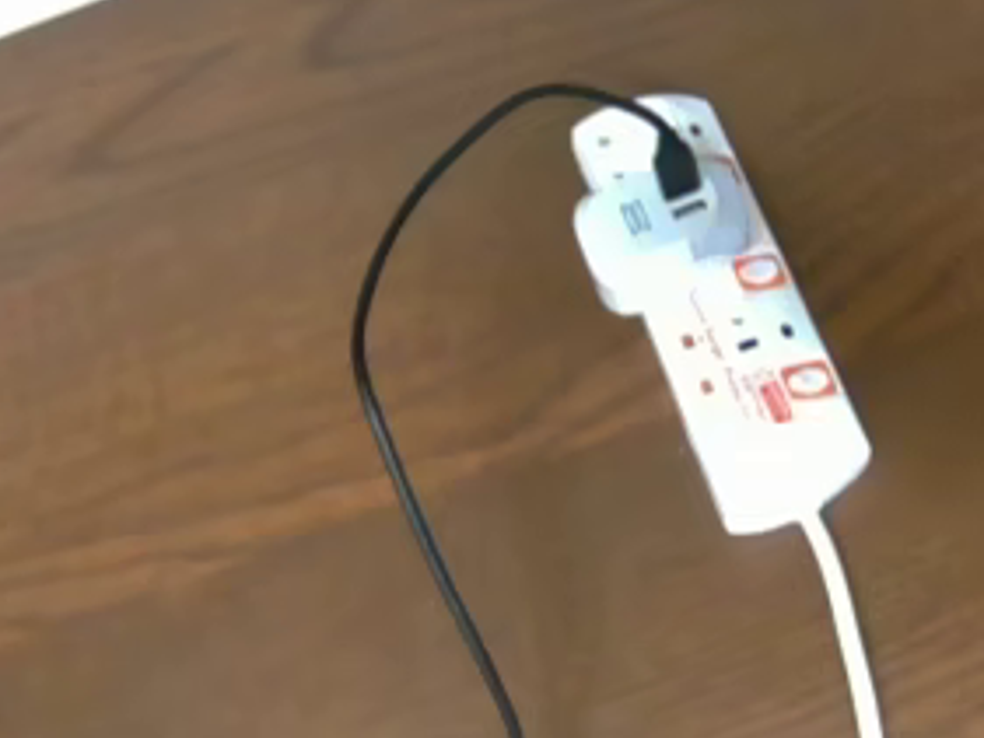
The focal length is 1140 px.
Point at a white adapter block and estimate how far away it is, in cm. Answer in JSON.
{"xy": [688, 264], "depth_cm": 46.8}
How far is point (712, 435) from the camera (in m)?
0.46
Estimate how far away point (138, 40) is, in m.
0.61
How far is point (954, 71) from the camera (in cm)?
53.1
